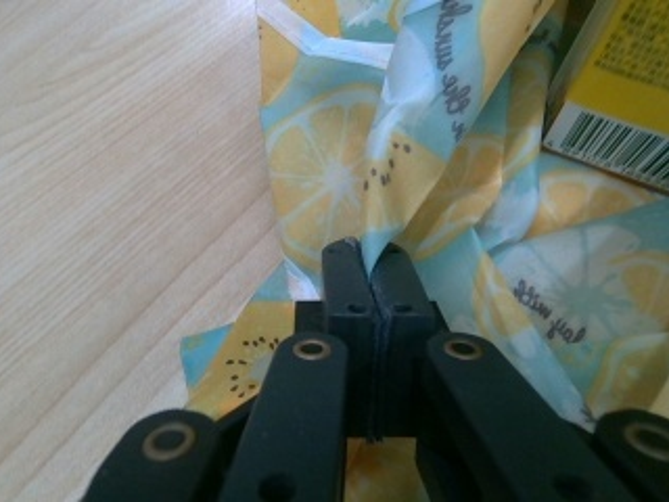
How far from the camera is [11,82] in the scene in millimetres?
173

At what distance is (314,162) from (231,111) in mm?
52

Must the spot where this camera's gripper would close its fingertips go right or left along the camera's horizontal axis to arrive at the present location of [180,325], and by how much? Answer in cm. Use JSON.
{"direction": "left", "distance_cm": 4.9}

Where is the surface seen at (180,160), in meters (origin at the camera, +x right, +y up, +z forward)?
(-0.052, 0.031, 0.152)

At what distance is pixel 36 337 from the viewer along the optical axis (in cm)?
13.3

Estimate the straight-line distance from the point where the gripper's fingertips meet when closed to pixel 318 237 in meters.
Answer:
0.01

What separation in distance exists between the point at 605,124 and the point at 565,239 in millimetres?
34

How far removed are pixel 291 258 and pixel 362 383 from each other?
46 millimetres

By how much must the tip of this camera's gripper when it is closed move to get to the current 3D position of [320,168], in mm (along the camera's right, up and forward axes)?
(-8, 30, 9)

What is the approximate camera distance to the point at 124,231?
0.14 meters

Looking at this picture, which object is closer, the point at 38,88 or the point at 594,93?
the point at 594,93

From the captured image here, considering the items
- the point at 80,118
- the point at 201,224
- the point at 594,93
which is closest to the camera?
the point at 594,93

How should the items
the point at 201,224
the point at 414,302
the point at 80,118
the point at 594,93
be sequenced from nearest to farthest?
1. the point at 414,302
2. the point at 594,93
3. the point at 201,224
4. the point at 80,118

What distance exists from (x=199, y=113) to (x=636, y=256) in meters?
0.14

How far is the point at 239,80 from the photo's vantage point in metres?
0.16

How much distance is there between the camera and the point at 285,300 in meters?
0.11

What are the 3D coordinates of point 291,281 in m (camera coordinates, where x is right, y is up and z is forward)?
(-0.011, -0.008, 0.115)

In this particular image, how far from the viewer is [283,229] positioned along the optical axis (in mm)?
122

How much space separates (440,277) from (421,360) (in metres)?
0.04

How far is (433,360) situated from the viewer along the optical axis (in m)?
0.07

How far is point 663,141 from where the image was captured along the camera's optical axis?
0.381ft

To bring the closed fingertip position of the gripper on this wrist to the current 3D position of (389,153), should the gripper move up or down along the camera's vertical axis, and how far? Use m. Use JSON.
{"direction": "up", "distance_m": 0.028}

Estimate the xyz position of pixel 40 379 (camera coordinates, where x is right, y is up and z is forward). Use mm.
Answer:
(-86, -38, 128)

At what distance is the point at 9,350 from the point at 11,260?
0.03 metres

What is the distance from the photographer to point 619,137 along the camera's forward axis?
12.1 cm

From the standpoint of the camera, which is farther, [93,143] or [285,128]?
[93,143]

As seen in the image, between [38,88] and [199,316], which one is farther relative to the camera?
[38,88]
